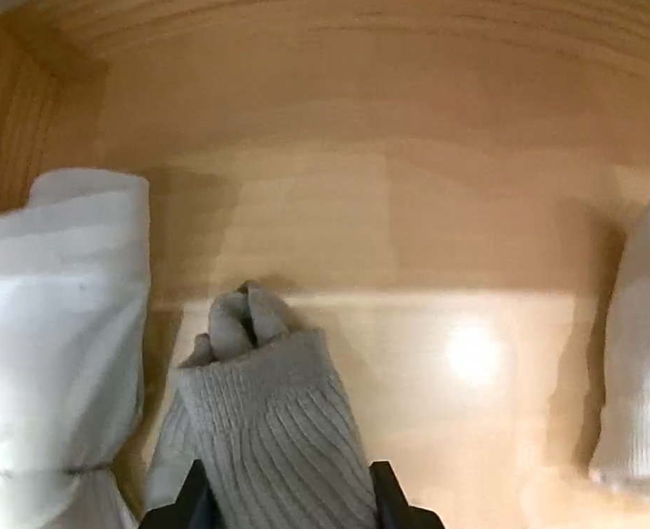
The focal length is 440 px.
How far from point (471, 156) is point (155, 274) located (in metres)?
0.12

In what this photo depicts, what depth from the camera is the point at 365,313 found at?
138 mm

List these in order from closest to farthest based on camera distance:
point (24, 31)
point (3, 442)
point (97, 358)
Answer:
point (3, 442), point (97, 358), point (24, 31)

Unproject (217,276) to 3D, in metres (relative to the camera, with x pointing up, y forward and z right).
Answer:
(-0.003, 0.141, -0.035)

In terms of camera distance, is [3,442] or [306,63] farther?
[306,63]

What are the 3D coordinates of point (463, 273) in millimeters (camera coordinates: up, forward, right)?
(-2, 141, 46)

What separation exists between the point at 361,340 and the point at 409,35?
0.13 meters

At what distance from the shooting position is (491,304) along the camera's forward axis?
0.14 m

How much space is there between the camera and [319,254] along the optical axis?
142 millimetres

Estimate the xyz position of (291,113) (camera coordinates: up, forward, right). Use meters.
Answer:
(0.056, 0.154, -0.011)

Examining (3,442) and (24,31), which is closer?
(3,442)

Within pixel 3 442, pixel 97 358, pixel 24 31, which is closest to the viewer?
pixel 3 442

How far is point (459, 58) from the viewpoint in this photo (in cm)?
16.0

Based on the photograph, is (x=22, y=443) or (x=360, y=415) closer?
(x=22, y=443)

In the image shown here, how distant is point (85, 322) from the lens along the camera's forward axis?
97 millimetres

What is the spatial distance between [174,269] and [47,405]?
0.214 feet

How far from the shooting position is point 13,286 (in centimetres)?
8.9

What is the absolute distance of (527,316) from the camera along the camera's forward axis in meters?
0.14

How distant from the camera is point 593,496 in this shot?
122mm

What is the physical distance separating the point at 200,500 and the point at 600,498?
0.14 meters

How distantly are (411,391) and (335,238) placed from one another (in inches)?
2.18

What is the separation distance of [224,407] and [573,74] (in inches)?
7.64

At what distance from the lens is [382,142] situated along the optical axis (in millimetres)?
151
